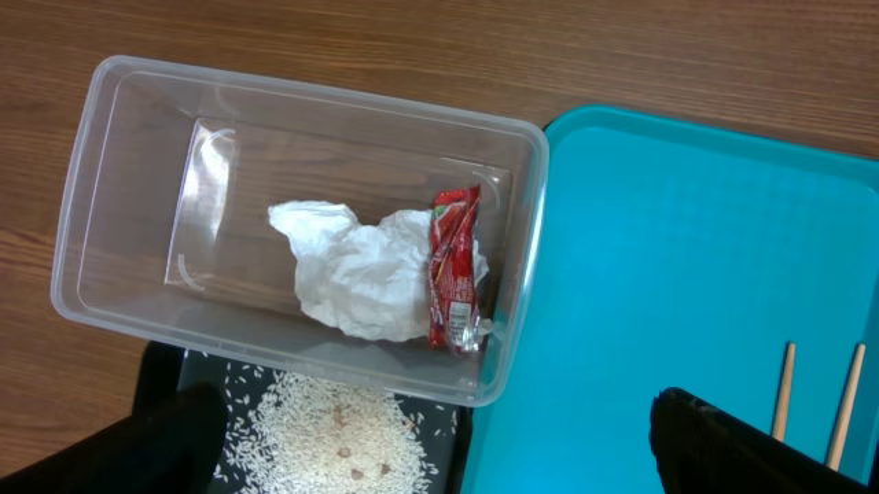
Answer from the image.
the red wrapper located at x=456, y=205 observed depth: 35.9 cm
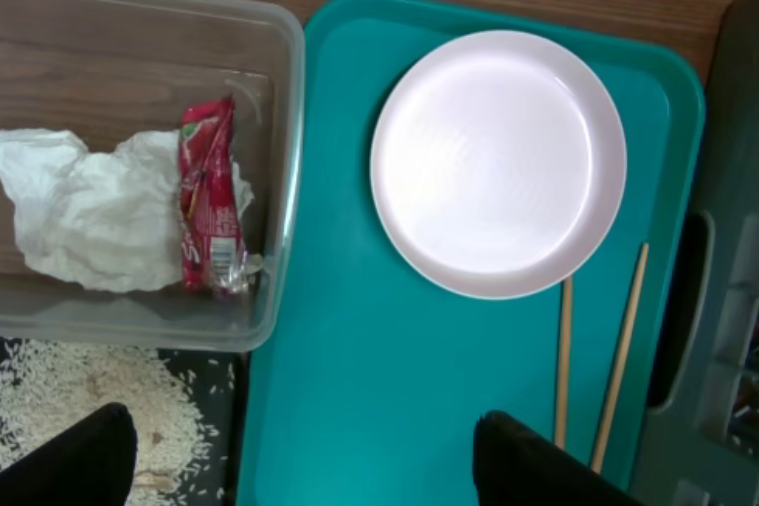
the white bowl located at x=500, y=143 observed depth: 37.1 cm
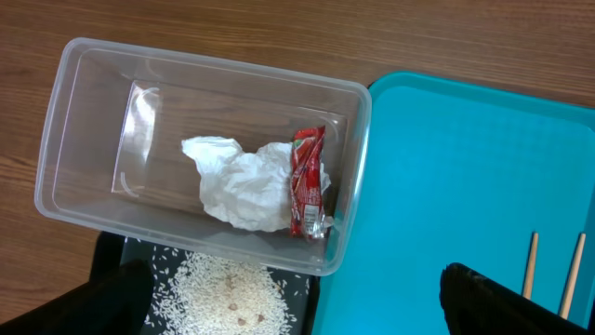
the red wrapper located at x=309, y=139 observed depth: 36.0 cm
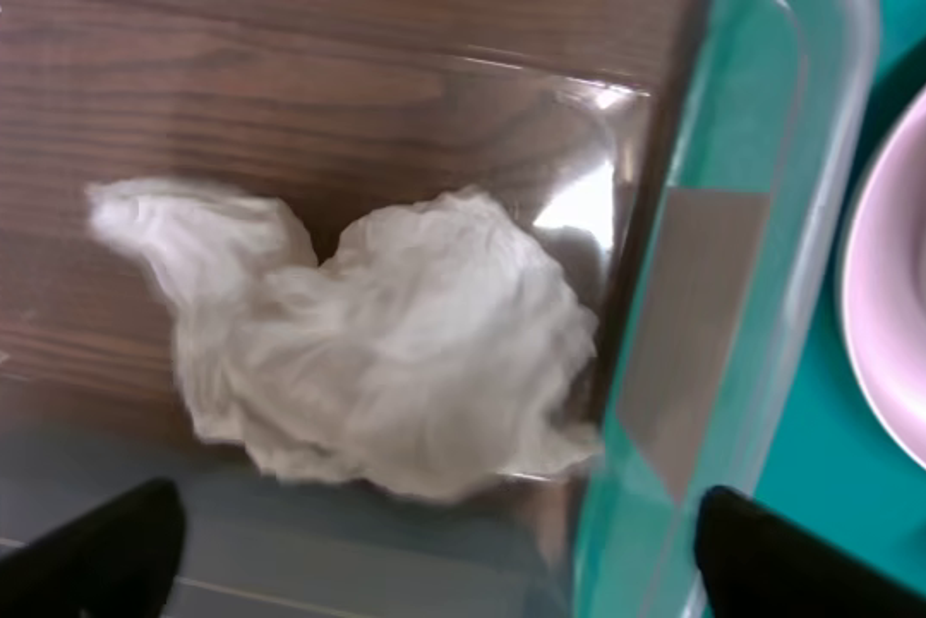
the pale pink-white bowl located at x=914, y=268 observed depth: 19.5 cm
